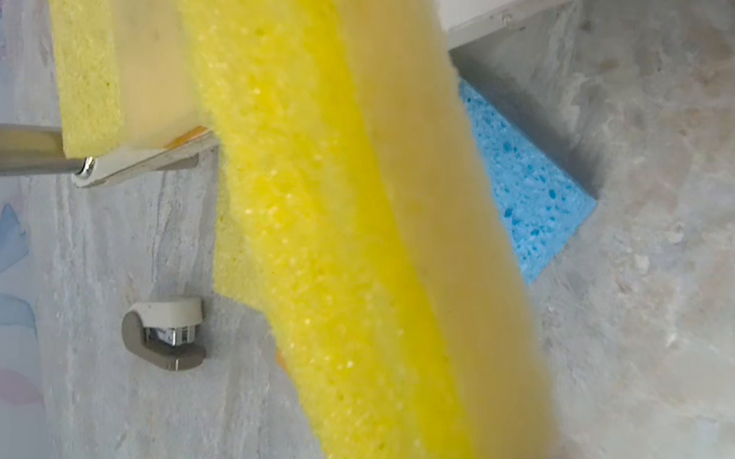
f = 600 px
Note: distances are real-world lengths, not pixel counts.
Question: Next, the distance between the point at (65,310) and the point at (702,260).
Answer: approximately 54.6 centimeters

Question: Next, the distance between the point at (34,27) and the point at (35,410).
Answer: approximately 35.4 centimeters

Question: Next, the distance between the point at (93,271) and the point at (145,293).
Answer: approximately 8.6 centimeters

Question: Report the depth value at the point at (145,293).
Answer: approximately 48.5 centimeters

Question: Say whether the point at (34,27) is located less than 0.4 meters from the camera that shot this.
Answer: nope

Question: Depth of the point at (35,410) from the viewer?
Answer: approximately 68.5 centimeters

